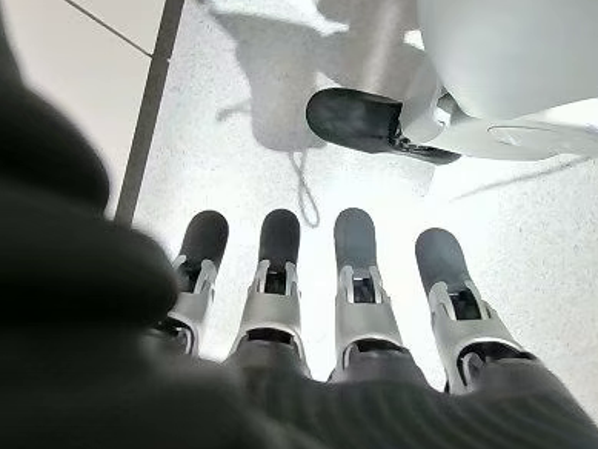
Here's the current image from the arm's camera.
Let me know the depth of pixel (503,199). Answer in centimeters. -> About 54.4 centimeters
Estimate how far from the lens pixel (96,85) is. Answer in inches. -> About 15.9 inches
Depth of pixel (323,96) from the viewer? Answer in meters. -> About 0.518 meters
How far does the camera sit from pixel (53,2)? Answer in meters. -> About 0.327 meters
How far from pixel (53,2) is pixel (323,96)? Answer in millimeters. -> About 284 millimeters
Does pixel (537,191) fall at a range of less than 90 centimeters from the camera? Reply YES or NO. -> YES
